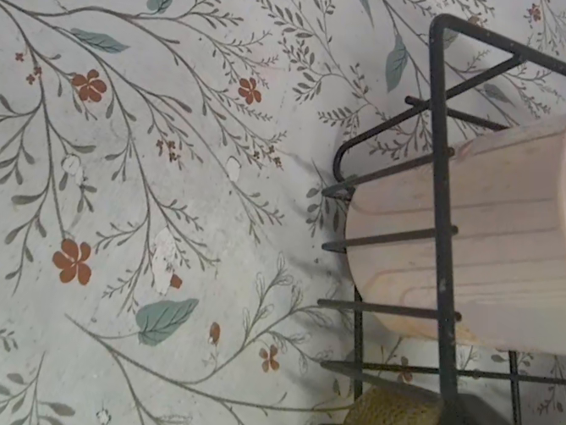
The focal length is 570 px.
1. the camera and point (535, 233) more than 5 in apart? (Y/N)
Y
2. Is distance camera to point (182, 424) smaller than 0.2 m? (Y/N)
N
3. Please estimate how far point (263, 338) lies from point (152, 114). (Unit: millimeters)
Best guess: 117 mm.
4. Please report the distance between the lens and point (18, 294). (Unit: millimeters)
Looks like 231 mm.
